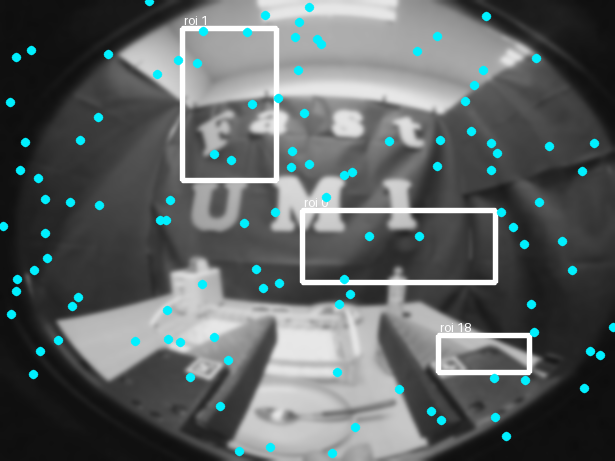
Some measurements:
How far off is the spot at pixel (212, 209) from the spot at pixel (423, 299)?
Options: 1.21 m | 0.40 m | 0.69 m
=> 1.21 m
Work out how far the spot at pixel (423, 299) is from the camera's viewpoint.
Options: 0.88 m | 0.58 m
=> 0.88 m
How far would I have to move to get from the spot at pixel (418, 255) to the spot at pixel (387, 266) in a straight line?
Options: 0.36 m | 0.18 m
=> 0.18 m
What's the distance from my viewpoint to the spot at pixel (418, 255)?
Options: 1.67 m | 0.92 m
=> 0.92 m
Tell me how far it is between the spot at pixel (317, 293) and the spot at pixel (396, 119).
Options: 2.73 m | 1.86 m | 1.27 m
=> 1.27 m
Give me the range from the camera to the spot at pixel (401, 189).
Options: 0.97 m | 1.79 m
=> 0.97 m
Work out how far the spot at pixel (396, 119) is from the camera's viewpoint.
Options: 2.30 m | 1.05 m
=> 1.05 m
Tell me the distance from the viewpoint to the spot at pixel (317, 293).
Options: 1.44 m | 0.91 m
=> 0.91 m
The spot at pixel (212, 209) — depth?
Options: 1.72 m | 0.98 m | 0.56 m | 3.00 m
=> 0.98 m
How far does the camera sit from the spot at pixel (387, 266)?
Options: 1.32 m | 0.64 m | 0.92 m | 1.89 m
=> 0.92 m
